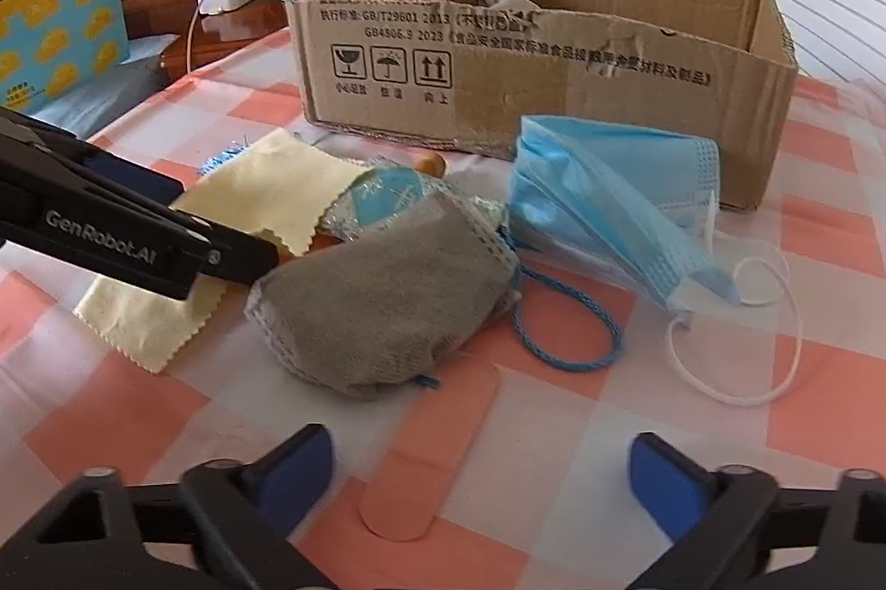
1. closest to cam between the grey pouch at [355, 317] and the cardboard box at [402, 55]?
the grey pouch
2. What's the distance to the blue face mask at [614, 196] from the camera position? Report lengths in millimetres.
Its depth is about 164 mm.
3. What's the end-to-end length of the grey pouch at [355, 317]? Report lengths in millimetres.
Probably 87 mm.
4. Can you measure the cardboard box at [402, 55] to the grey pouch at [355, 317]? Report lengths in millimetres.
roughly 149 mm
